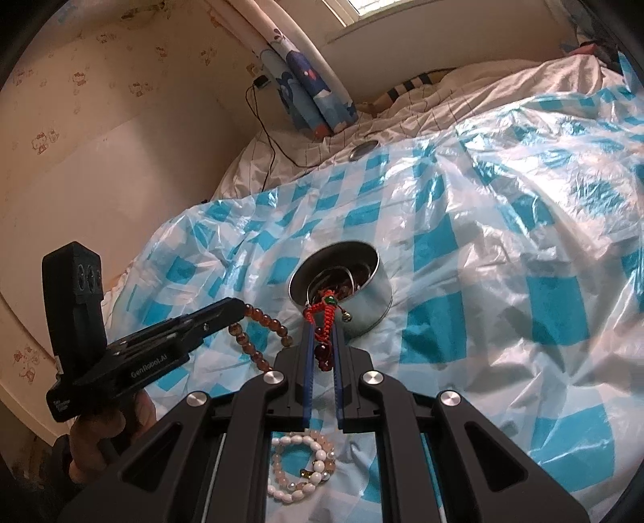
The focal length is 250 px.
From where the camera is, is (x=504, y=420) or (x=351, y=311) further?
(x=351, y=311)

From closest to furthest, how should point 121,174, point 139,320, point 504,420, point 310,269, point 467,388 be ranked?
1. point 504,420
2. point 467,388
3. point 310,269
4. point 139,320
5. point 121,174

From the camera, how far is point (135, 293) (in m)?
0.352

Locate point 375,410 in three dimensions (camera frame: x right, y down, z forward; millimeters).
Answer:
(16, 43, 67)

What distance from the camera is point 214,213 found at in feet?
1.859

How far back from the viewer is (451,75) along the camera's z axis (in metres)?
0.586

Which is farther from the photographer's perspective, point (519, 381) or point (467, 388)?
point (467, 388)

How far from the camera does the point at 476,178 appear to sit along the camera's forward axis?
0.267m

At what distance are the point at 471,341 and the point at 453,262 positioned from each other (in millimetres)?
77

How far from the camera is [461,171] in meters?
0.296

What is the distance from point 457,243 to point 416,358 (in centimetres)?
11.5

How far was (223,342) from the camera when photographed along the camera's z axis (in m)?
0.327

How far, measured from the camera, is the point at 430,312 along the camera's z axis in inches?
7.30

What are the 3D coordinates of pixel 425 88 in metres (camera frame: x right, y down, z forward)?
(0.366, -0.649, 0.653)

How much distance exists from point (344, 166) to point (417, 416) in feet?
2.017

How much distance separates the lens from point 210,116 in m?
0.969

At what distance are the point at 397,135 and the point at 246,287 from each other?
0.549 m
